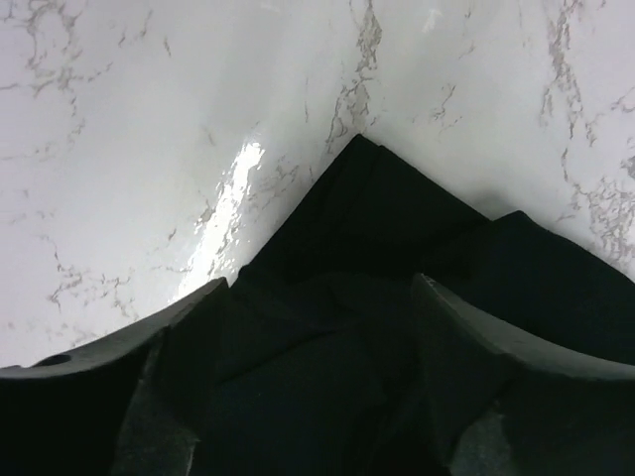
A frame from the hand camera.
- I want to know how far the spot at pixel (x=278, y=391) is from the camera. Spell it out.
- nine inches
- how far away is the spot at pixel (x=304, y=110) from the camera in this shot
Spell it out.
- eight inches
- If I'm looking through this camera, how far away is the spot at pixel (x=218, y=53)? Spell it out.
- seven inches
